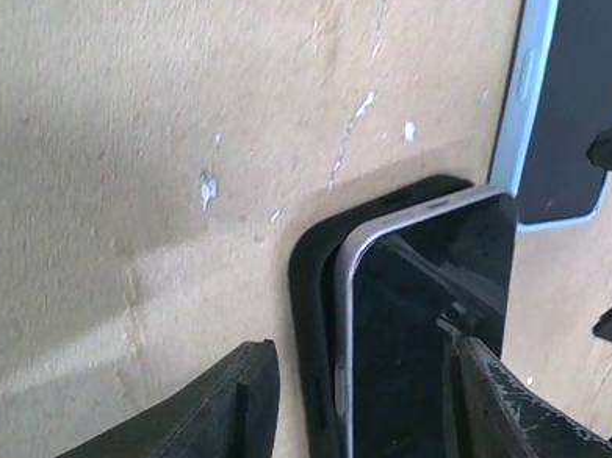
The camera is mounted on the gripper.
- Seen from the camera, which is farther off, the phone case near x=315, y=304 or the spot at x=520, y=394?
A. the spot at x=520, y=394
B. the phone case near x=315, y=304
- B. the phone case near x=315, y=304
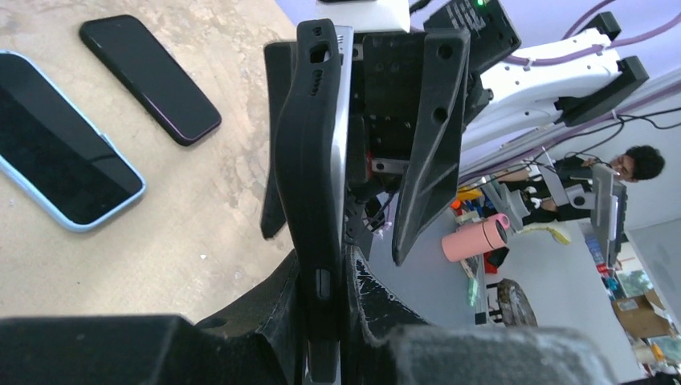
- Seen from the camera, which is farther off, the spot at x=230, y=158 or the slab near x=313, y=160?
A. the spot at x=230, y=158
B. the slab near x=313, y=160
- A. the spot at x=230, y=158
